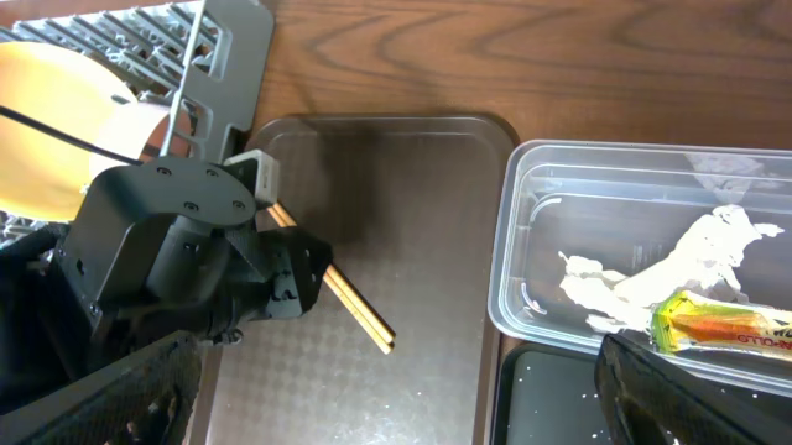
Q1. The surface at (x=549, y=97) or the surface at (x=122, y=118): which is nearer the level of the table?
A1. The surface at (x=549, y=97).

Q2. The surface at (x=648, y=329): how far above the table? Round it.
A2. About 1 inch.

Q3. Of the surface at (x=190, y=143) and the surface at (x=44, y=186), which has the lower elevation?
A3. The surface at (x=190, y=143).

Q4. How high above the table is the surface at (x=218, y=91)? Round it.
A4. About 2 inches.

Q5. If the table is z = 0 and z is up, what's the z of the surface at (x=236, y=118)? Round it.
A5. About 1 inch.

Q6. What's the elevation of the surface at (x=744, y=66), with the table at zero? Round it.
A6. About 0 inches.

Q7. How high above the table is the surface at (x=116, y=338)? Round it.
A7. About 9 inches.

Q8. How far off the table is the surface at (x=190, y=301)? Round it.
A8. About 8 inches.

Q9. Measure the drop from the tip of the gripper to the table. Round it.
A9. About 11 inches.

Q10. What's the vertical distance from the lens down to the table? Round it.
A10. About 15 inches.

